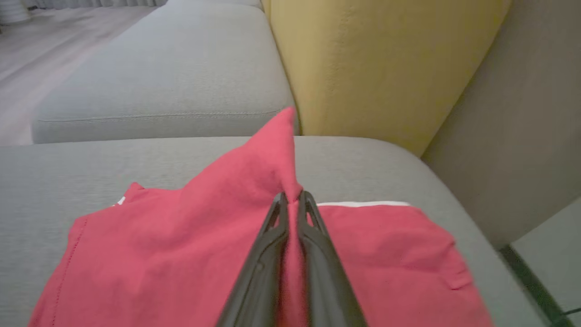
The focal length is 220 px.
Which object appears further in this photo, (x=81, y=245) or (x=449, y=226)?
(x=449, y=226)

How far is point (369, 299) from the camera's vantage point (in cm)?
16.6

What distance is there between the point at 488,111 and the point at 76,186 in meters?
0.645

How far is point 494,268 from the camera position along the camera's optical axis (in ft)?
0.740

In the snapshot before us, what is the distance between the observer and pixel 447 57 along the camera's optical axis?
0.371 metres

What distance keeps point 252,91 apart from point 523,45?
0.492m

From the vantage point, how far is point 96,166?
264 millimetres

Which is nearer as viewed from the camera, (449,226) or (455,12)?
(449,226)

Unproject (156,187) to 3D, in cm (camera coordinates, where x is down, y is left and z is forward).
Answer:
(0.7, 14.8, 24.5)

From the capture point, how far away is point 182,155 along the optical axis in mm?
298

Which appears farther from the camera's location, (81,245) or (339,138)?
(339,138)

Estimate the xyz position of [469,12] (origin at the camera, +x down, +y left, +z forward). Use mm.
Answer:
(-259, -273, 326)

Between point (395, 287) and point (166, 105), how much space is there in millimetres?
477

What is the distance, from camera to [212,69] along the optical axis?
53.5 cm

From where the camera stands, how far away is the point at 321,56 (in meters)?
0.405

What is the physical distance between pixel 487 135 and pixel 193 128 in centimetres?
56.8

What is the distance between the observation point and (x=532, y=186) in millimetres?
361

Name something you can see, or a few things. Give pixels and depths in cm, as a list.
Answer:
- yellow backrest [386,59]: 36.2 cm
